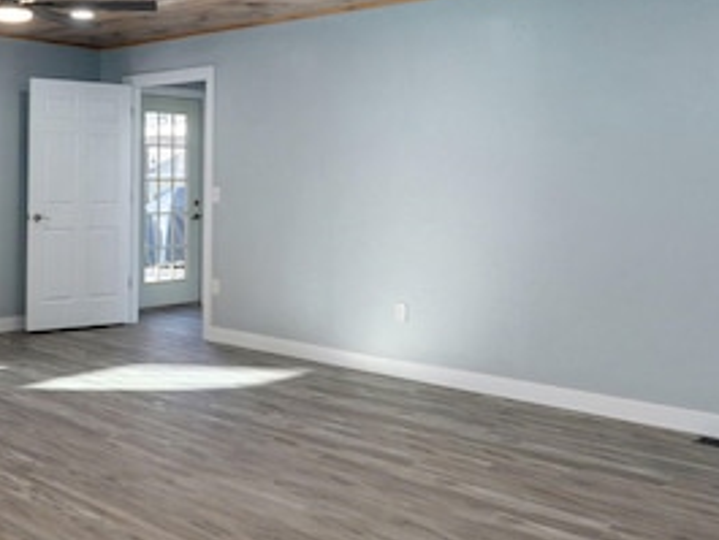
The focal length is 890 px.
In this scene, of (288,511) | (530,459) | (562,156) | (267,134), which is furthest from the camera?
(267,134)

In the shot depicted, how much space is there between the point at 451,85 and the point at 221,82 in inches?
74.9

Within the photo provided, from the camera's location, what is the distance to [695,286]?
190 inches

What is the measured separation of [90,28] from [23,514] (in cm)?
411

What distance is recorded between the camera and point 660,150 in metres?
4.86

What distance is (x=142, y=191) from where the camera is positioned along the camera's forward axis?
7560mm

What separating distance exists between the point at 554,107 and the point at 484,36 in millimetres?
599

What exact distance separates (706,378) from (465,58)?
212cm

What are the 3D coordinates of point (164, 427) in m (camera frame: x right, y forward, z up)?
(-0.98, 4.40, -0.78)

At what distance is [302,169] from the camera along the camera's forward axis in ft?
20.1

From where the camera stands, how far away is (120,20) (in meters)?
5.90

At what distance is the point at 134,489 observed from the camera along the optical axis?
3.55m

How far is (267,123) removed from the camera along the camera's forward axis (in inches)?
247

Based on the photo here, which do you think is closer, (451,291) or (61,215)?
(451,291)

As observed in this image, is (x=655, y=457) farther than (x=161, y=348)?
No

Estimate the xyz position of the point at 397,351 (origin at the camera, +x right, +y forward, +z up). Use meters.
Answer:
(0.20, 5.79, -0.49)

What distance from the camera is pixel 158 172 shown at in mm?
8068

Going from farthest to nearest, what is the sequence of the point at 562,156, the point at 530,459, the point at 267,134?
the point at 267,134 > the point at 562,156 > the point at 530,459

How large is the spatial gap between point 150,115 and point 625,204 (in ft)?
14.8

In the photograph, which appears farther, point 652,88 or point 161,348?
point 161,348

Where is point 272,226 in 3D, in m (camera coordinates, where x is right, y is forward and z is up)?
(-0.63, 6.32, 0.31)

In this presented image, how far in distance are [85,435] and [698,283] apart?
10.1ft

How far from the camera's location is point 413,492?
3788mm
